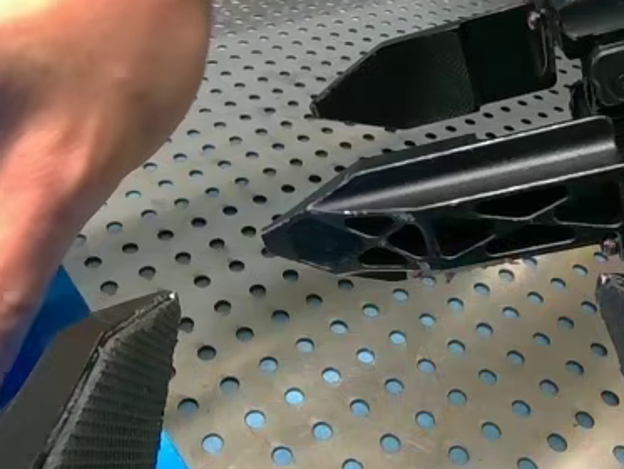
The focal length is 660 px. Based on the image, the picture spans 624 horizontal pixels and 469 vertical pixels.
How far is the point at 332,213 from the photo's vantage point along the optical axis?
0.129 m

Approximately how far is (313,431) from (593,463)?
0.288 feet

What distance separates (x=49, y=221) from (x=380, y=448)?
12.5 centimetres

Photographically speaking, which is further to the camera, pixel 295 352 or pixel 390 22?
pixel 390 22

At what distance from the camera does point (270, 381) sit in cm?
21.4

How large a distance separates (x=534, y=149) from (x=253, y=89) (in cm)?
25.3

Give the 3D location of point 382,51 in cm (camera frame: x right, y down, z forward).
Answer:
(2.1, -5.6, 19.9)

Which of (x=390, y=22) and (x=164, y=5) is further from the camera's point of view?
(x=390, y=22)

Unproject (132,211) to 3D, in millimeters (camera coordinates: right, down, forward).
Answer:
(-72, -9, 269)

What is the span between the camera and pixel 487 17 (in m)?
0.188

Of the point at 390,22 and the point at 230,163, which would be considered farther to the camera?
the point at 390,22

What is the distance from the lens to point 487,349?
0.235 metres

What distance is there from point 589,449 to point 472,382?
4.1 cm

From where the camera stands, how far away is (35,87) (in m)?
0.114

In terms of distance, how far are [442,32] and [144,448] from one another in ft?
0.484

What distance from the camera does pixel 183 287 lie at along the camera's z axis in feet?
0.782

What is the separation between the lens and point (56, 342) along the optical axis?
84mm

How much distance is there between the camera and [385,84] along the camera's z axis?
206 millimetres

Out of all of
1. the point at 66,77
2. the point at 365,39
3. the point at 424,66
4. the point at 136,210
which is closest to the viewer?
the point at 66,77

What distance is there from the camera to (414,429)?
0.207m

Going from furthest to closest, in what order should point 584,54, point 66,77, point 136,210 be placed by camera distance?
point 136,210 → point 584,54 → point 66,77

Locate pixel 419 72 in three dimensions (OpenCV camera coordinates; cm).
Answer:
(3.3, -5.0, 20.1)

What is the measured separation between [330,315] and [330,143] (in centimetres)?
11.5
